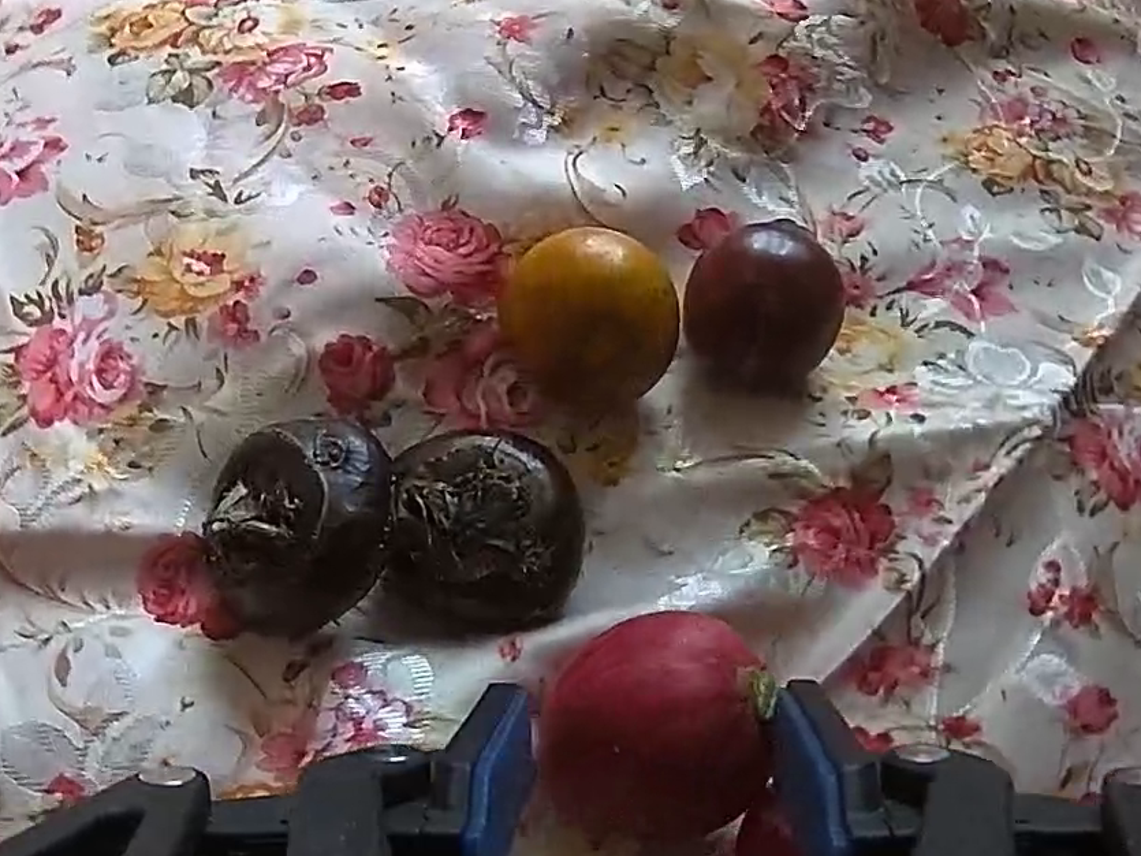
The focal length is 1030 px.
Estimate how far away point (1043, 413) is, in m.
0.220
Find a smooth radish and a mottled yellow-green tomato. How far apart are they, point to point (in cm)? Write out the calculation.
Smooth radish: pixel (655, 725), depth ≈ 14.1 cm
Mottled yellow-green tomato: pixel (586, 312), depth ≈ 19.8 cm
Difference in the image plane ≈ 6.8 cm
Depth difference = 19.8 - 14.1 = 5.7 cm
Distance = √(difference in the image plane² + depth difference²) = √(6.8² + 5.7²) = 8.9 cm
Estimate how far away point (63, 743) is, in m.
0.154
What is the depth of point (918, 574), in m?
0.203
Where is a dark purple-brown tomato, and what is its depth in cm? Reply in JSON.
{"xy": [764, 305], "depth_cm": 20.9}
